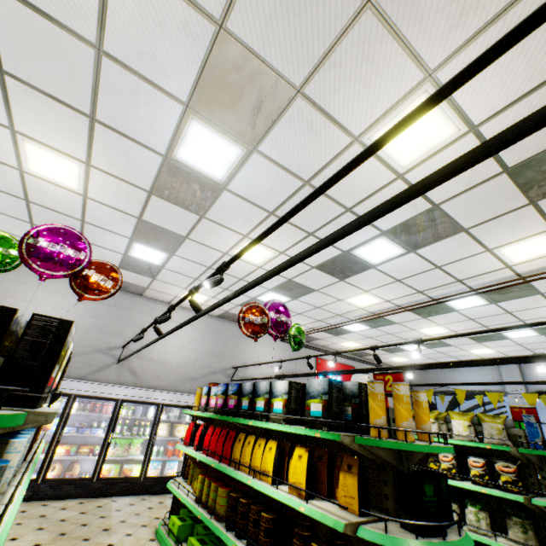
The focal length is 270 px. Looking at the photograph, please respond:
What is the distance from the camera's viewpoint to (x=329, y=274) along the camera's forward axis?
6.31m

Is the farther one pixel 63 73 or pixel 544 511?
pixel 544 511

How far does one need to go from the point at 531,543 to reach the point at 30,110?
8609 millimetres

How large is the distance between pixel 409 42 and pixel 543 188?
2821 millimetres

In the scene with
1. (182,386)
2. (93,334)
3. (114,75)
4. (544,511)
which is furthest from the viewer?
(182,386)

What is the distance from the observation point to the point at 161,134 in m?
3.44

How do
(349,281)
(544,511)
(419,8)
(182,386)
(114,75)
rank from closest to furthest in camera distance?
1. (419,8)
2. (114,75)
3. (544,511)
4. (349,281)
5. (182,386)

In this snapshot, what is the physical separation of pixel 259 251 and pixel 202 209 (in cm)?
153

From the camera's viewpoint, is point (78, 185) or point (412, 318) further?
point (412, 318)

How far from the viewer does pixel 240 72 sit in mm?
2727

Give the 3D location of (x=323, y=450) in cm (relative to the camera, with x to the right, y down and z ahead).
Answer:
(54, 190, 291)

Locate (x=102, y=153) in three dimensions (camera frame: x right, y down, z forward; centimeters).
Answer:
(-237, -166, 381)

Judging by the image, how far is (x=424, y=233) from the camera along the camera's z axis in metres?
4.67

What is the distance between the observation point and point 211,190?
13.9ft

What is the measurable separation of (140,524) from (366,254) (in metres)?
6.59

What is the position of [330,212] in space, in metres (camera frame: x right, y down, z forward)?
(0.93, -0.99, 4.42)

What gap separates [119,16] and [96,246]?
4925 mm

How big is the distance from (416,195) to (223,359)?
9546 mm

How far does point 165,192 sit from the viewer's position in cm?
438

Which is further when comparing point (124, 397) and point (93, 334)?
point (93, 334)

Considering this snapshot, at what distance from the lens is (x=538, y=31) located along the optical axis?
7.35 feet

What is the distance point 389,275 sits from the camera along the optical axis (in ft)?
20.0

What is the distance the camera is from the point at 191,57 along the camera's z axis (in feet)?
8.68
